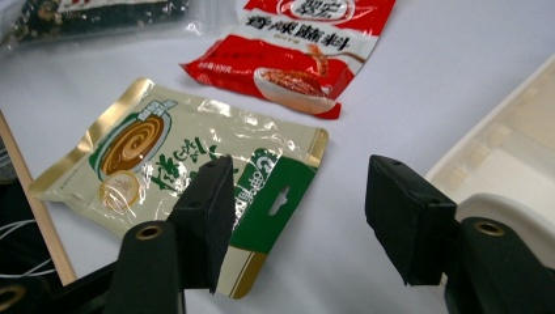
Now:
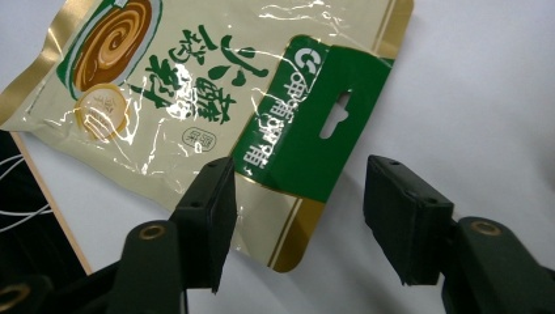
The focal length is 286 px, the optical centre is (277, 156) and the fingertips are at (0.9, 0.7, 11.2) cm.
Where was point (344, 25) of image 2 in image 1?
[289, 144]
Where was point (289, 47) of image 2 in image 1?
[253, 155]
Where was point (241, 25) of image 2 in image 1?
[223, 139]
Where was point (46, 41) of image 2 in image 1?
[82, 138]
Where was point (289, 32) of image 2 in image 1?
[254, 145]
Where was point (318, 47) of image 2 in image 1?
[272, 156]
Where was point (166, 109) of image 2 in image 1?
[167, 191]
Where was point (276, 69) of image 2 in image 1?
[244, 169]
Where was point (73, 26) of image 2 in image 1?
[105, 130]
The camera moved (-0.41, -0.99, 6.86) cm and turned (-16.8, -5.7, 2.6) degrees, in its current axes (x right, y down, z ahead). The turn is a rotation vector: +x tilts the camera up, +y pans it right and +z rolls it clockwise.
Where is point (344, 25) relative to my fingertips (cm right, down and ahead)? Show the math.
Match in image 1: (289, 144)
Lens distortion: small
Corrected for the turn = (289, 144) rotated by (16.8, 5.7, -2.6) degrees = (317, 55)
Shift in y = 55 − 25 = 30 px
Pixels from centre = 55 − 156 = -101 px
Depth = (focal length × move down − pixels from centre × move ahead) / shift = (286 × (-0.99) − (-101) × 6.86) / 30 = (-283.14 − (-692.86)) / 30 = 409.72 / 30 = 13.7 cm
Right of the camera ≈ 3.3 cm
Down from the camera ≈ -6.4 cm
Offset = (right, down, depth) − fingertips = (3.3, -6.4, 13.7) − (0.9, 0.7, 11.2) = (2.4, -7.1, 2.5) cm
Would closing now pinch that exact spot? no
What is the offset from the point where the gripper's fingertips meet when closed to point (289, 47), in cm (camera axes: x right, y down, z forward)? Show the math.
Match in image 1: (253, 155)
Lens distortion: small
Corrected for the turn = (253, 155) rotated by (16.8, 5.7, -2.6) degrees = (279, 69)
Shift in y = 69 − 47 = 22 px
Pixels from centre = 69 − 156 = -87 px
Depth = (focal length × move down − pixels from centre × move ahead) / shift = (286 × (-0.99) − (-87) × 6.86) / 22 = (-283.14 − (-596.82)) / 22 = 313.68 / 22 = 14.3 cm
Right of the camera = (x − centre x) × depth / focal length = (289 − 277) × 14.3 / 286 = 0.6 cm
Down from the camera = (y − centre y) × depth / focal length = (47 − 156) × 14.3 / 286 = -5.5 cm
Offset = (right, down, depth) − fingertips = (0.6, -5.5, 14.3) − (0.9, 0.7, 11.2) = (-0.3, -6.2, 3.1) cm
Would closing now pinch that exact spot? no
